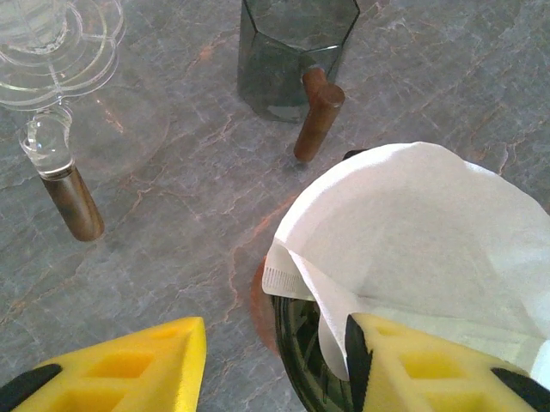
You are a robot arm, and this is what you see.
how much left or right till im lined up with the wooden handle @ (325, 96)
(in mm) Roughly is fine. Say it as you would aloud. Thirty-two millimetres right
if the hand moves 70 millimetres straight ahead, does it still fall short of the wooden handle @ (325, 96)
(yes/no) Yes
